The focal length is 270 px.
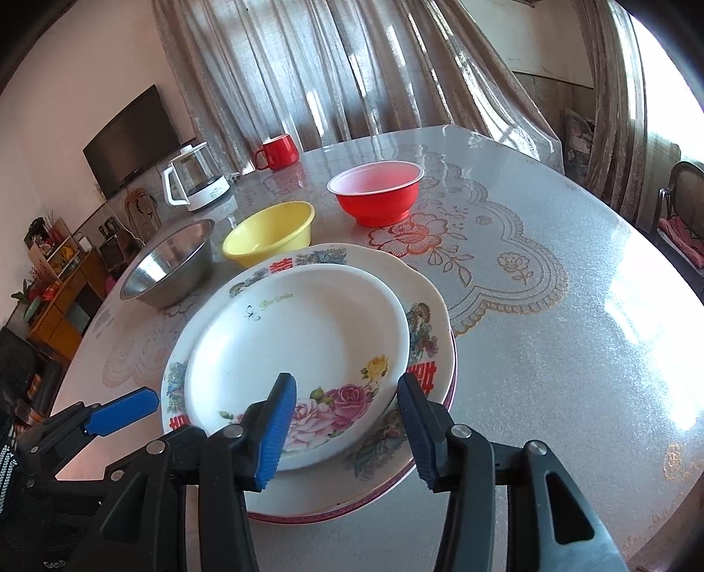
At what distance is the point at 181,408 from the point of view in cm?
14.8

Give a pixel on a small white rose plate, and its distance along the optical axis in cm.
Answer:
[299,348], 18.6 cm

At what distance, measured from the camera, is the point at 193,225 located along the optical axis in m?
0.358

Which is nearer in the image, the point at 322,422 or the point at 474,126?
the point at 322,422

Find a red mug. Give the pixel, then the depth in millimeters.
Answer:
(277, 152), 610 millimeters

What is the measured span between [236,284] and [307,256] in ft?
0.219

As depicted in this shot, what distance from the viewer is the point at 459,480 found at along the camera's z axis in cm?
5.6

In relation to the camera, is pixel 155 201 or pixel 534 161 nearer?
pixel 534 161

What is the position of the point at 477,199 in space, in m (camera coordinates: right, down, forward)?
(0.170, -0.139, 0.302)

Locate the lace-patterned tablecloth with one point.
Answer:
(528, 282)

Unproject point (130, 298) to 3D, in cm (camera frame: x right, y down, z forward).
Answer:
(-27.1, -1.1, 26.1)

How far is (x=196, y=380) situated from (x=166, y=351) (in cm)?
13.3

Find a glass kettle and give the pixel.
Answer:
(196,181)

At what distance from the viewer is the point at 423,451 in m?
0.072

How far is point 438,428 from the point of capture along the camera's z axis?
7.6 cm

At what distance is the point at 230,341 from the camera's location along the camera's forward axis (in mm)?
194

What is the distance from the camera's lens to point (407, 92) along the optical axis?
1242 millimetres

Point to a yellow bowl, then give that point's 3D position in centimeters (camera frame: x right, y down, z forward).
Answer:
(271, 233), at (-9.8, -9.7, 33.7)

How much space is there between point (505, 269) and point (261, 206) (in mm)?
431

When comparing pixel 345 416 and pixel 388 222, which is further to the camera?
pixel 388 222

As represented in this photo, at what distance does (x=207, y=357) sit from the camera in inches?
7.01

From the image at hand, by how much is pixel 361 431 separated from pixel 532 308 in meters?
0.161

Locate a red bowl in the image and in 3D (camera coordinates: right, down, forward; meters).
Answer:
(376, 194), at (0.031, -0.112, 0.251)
